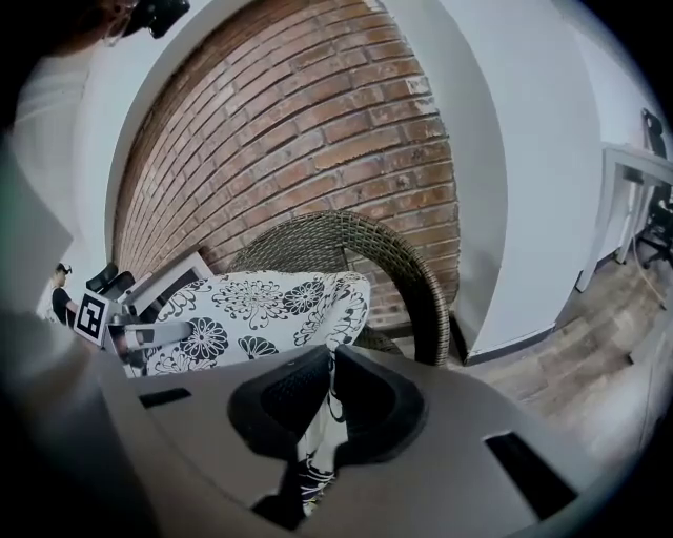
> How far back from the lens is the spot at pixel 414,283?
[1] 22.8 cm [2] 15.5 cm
1
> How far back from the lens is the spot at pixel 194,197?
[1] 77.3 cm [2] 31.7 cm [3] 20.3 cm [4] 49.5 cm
4
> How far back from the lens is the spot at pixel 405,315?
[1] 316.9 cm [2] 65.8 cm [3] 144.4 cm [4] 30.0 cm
2
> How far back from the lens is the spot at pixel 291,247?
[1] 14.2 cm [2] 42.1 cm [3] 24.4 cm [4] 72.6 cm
2
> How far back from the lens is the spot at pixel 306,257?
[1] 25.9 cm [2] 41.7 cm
2
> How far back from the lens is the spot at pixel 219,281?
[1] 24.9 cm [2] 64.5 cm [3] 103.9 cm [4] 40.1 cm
1
